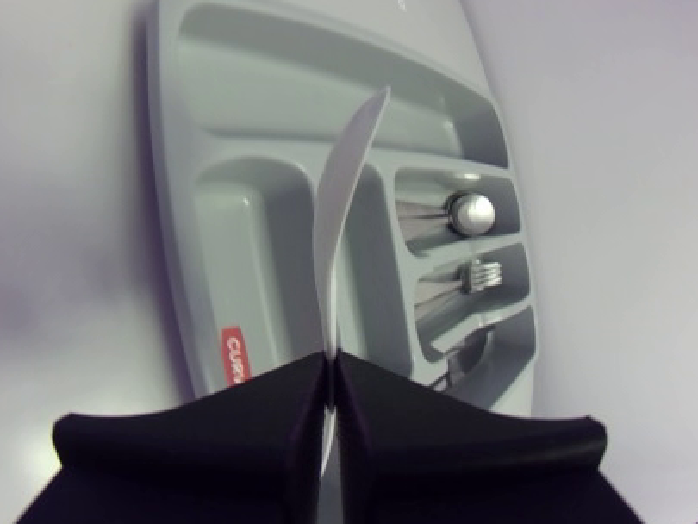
(1) If you stretched a string from pixel (569, 187) straight to pixel (35, 305), how long would it be? (in cm) Roughly is fine. Write numbers in words.
Solution: sixty-five centimetres
(2) If you measured from the camera, would pixel (274, 183) or pixel (569, 187) be closer?
Solution: pixel (274, 183)
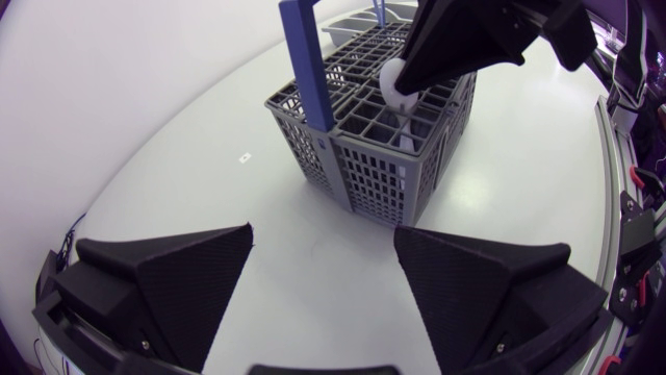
(3) If you stretched a string from pixel (138, 156) straight to pixel (233, 247), how long would it be? (in cm) Roughly is fine. Write numbers in words.
Solution: sixty centimetres
(4) If you measured from the camera, would pixel (362, 306) or pixel (429, 139) be closer?
Solution: pixel (429, 139)
